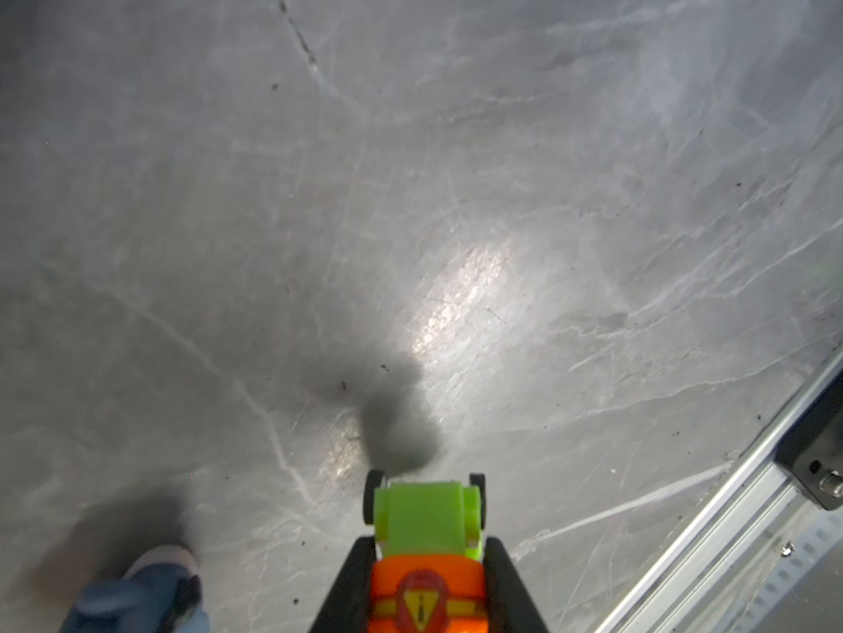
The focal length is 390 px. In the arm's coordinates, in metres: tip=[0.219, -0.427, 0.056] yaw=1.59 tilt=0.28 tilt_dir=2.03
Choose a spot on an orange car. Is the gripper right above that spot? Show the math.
Orange car: at (428, 603)
Where the gripper would land: (424, 562)
Error right in the image ≈ -0.004 m
Error up in the image ≈ 0.009 m (measured in the arm's xy plane; from this camera angle, the point appears below the landing spot)
Image right, in the arm's axes = (cos(yaw), sin(yaw)) = (cos(1.59), sin(1.59)) = (-0.019, 1.000)
Image up, in the arm's axes = (-sin(yaw), cos(yaw)) = (-1.000, -0.019)
Move = error right × image right + error up × image up = -0.004 × (-0.019, 1.000) + 0.009 × (-1.000, -0.019) = (-0.009, -0.004) m
Goal = tip + move = (0.219, -0.427) + (-0.009, -0.004) = (0.210, -0.431) m
Length of the move = √((-0.009)² + (-0.004)²) = 0.010 m
Lined up (within 0.02 m)? 0.010 < 0.02, so yes
